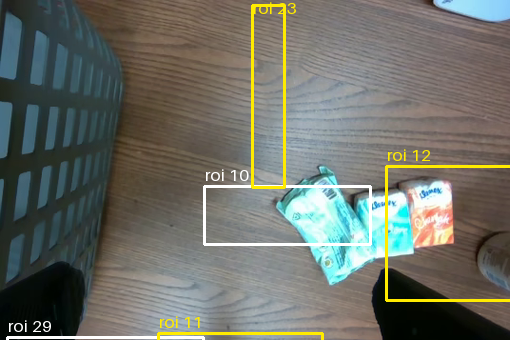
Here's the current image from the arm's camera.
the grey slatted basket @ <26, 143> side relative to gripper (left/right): left
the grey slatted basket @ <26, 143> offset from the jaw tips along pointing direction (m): 0.075
